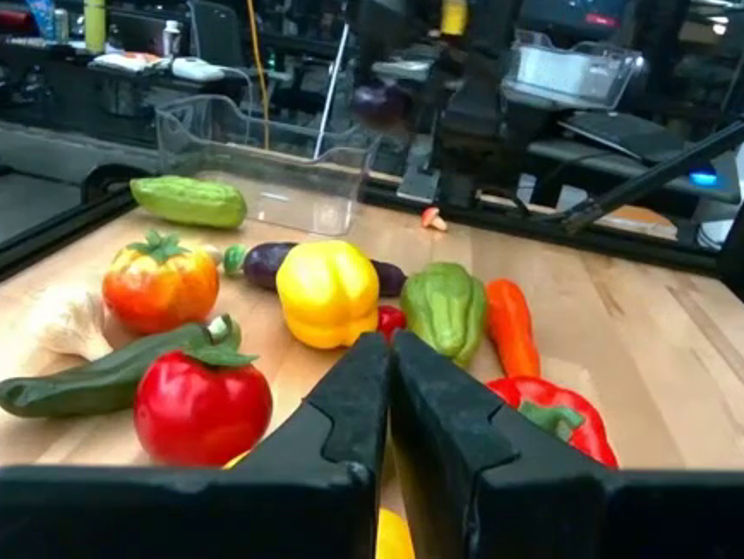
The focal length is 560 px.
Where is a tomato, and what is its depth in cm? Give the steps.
Position in the image: (163, 275)
Endpoints: (113, 262), (210, 311)
Size in pixels = sqrt((210 - 113)**2 + (311 - 262)**2) = 109 px
Physical size ~ 7.7 cm
Distance = focal length * physical size / size in pixels = 560 * 7.7 / 109 = 39.6 cm
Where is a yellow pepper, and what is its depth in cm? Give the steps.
Position in the image: (326, 278)
Endpoints: (323, 243), (333, 347)
Size in pixels = sqrt((333 - 323)**2 + (347 - 243)**2) = 104 px
Physical size ~ 8.1 cm
Distance = focal length * physical size / size in pixels = 560 * 8.1 / 104 = 43.6 cm
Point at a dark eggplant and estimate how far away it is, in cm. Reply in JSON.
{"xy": [266, 258], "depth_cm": 48.8}
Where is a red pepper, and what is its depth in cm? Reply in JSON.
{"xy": [556, 407], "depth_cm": 27.3}
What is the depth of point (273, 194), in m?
0.636
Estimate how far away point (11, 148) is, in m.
3.477
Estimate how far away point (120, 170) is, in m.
0.645
